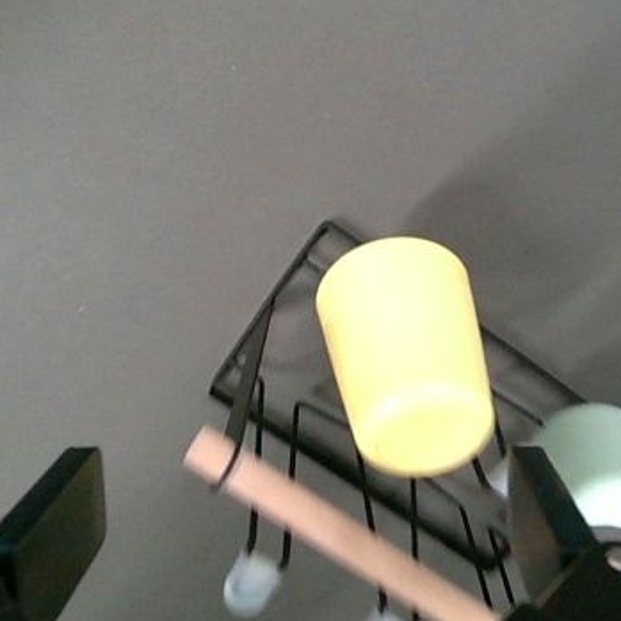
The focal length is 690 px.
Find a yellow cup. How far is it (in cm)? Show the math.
Pixel: (408, 356)
Edge pixels: (379, 241), (437, 474)
Size in pixels = √((437 − 379)² + (474 − 241)²) = 240 px
Real size ≈ 10.2 cm
Depth = focal length × real size / size in pixels = 690 × 10.2 / 240 = 29.3 cm
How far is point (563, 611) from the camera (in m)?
0.090
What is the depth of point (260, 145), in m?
0.404
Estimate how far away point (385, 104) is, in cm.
39.9
